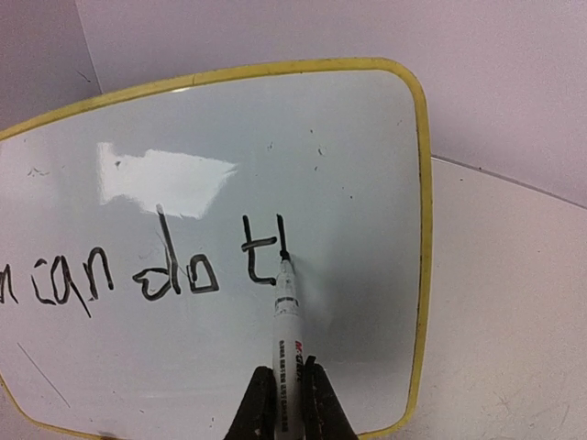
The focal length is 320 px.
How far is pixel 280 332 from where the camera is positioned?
0.323 ft

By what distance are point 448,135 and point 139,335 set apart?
0.456m

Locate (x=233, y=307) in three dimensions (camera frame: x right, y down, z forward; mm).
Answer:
(-23, 38, 135)

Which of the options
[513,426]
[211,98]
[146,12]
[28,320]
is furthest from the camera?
[146,12]

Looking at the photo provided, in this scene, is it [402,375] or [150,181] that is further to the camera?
[402,375]

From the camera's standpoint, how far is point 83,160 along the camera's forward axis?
11.9cm

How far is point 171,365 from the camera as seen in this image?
0.142 m

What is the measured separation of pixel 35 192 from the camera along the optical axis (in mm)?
121

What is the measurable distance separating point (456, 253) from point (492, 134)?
0.218 m

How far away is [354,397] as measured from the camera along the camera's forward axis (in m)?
0.148

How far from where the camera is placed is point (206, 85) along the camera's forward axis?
0.374 ft

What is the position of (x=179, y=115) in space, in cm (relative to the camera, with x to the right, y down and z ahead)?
(-4.2, -4.2, 11.7)

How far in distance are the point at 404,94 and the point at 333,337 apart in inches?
4.37

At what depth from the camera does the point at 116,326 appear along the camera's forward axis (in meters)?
0.137

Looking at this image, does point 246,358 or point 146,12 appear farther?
point 146,12

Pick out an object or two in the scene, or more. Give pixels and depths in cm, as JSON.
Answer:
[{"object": "marker", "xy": [286, 317], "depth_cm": 10.3}]

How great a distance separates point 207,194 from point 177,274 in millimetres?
38

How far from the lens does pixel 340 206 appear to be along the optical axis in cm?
12.6
